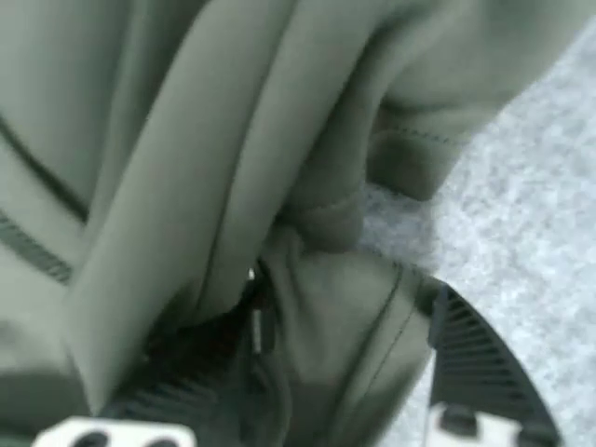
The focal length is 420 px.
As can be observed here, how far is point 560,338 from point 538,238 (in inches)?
1.55

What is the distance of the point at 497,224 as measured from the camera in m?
0.126

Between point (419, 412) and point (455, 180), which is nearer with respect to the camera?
point (455, 180)

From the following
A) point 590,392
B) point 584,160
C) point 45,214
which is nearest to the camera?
point 45,214

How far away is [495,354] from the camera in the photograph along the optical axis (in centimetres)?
9.5

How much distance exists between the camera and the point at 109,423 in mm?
74

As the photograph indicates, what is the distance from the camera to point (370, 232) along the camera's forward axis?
12.7 cm

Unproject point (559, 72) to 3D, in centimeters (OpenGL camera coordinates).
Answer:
(6.9, 4.0, -11.1)

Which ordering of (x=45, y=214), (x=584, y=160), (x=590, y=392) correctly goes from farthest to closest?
(x=590, y=392)
(x=584, y=160)
(x=45, y=214)

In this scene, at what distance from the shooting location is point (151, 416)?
0.080 m

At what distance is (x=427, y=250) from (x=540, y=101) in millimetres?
51

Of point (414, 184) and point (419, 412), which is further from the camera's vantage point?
point (419, 412)

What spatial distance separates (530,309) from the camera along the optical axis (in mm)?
137

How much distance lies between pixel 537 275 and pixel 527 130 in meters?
0.046

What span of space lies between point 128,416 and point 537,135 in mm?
121

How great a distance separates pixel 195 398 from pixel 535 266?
4.24 inches

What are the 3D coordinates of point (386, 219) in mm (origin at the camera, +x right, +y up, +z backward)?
(27, 2, -125)

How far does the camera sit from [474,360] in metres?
0.094

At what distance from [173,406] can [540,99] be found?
117mm

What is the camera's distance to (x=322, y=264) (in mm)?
122

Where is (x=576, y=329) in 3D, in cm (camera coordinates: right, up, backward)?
(9.3, -3.5, -14.0)

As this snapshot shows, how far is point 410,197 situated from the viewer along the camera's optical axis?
0.122 metres

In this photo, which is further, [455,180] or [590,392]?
[590,392]
